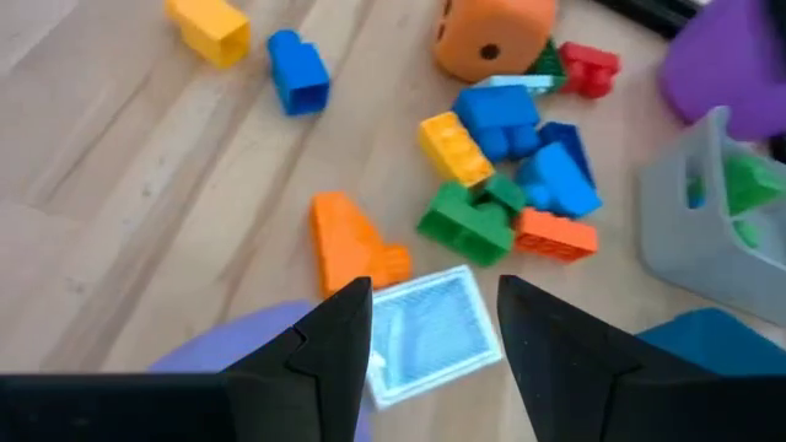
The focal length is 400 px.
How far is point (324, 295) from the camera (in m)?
0.247
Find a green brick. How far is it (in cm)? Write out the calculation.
Position in the image: (468, 227)
Edge pixels: (430, 203), (511, 246)
Apparent size = √((511 − 430)² + (246 − 203)²) = 92 px
Real size ≈ 6.4 cm
Distance = focal length × real size / apparent size = 400 × 6.4 / 92 = 27.8 cm
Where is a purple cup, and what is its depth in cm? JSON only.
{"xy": [721, 68], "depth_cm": 38.1}
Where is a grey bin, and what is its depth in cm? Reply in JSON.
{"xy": [696, 255], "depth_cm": 30.1}
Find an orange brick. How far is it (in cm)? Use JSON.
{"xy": [555, 237], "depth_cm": 29.1}
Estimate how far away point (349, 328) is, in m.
0.076
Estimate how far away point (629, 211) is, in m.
0.367
